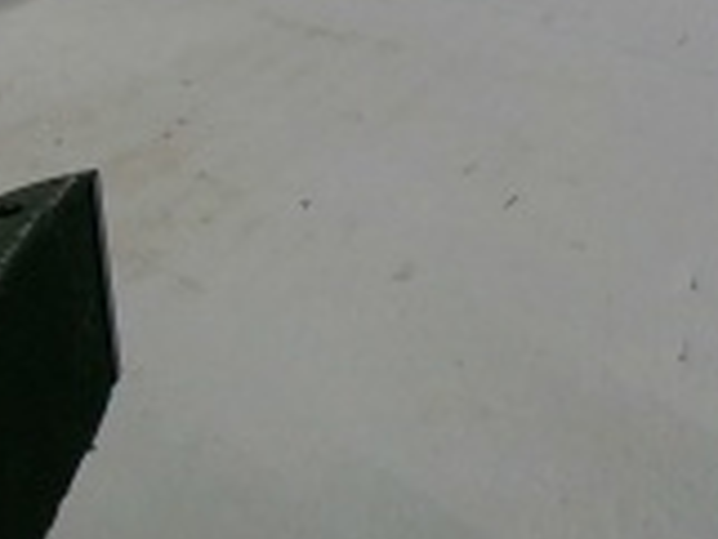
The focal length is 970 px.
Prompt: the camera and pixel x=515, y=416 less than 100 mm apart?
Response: Nope.

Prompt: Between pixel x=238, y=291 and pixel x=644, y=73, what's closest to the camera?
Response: The closer one is pixel x=238, y=291.

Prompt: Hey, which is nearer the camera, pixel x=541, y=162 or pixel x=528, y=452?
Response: pixel x=528, y=452

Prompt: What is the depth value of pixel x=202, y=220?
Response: Approximately 209 mm.

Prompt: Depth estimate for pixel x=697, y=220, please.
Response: Roughly 199 mm from the viewpoint.

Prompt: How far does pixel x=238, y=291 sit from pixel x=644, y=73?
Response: About 123 mm.

